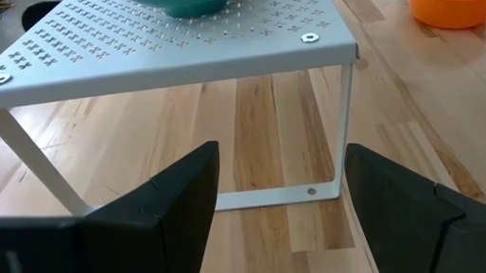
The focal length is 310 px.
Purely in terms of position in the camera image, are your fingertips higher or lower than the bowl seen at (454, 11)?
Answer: Lower
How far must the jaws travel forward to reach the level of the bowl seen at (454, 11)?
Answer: 12.0 inches
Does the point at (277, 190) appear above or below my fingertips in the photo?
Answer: Below
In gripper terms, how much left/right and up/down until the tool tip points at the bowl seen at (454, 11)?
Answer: Right by 9.2 inches, up by 1.4 inches
